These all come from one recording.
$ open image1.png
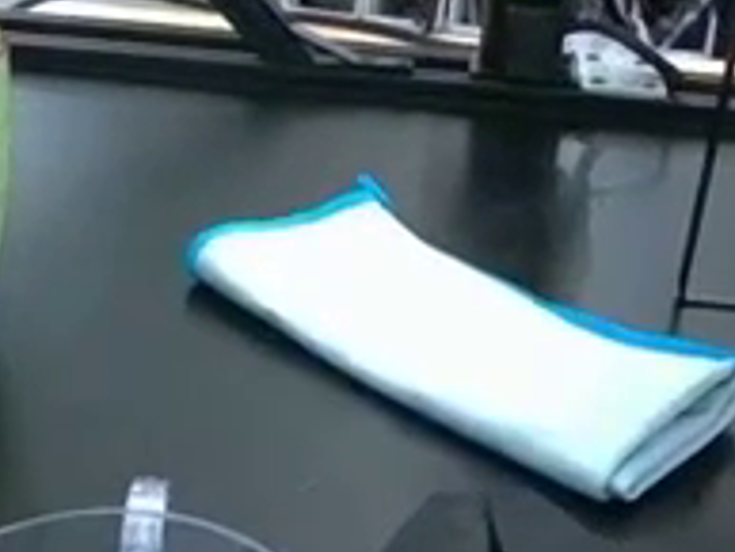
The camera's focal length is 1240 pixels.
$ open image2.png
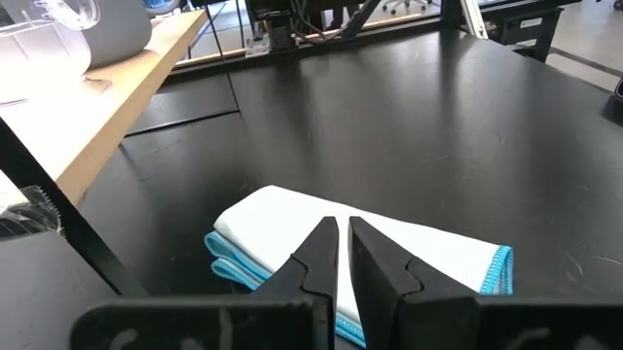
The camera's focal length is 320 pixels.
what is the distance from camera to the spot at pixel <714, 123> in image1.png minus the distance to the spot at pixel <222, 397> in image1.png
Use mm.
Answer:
The spot at pixel <714, 123> in image1.png sits 240 mm further back.
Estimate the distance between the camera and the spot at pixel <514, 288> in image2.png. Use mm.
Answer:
I'd say 199 mm.
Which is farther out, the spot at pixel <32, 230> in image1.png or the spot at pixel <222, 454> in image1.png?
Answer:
I'd go with the spot at pixel <32, 230> in image1.png.
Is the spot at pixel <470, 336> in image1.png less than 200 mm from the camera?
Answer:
no
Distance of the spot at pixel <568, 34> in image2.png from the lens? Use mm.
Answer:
Roughly 2636 mm.
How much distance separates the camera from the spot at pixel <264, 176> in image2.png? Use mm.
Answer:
That's 340 mm.
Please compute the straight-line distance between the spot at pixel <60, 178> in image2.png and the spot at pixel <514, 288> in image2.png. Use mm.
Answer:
Roughly 245 mm in a straight line.
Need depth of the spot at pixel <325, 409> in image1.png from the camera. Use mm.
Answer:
The depth is 427 mm.
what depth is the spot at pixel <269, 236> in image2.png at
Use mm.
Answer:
Estimated at 249 mm.
